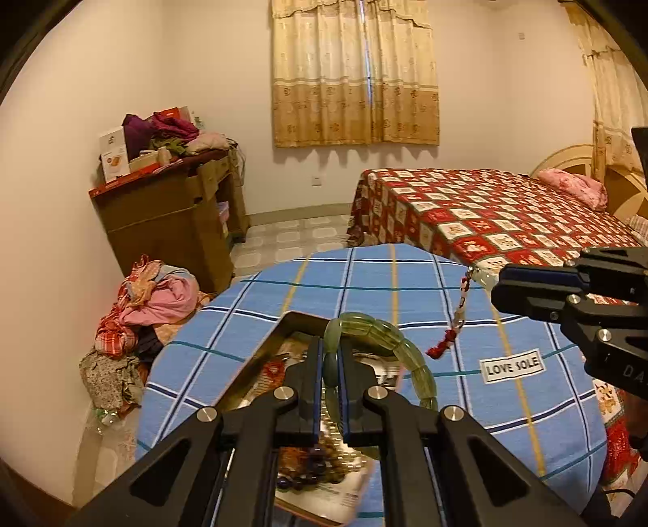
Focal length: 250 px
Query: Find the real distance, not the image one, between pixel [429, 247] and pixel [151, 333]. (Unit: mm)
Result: Close to 1128 millimetres.
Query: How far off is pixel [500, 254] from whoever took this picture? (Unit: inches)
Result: 18.2 inches, roughly.
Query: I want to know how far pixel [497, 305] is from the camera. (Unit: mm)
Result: 111 millimetres or so.
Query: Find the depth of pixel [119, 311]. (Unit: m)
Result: Roughly 0.856 metres from the viewpoint.
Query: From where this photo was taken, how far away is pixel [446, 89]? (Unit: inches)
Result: Roughly 63.9 inches.
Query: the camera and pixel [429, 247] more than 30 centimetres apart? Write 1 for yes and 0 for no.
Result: 1
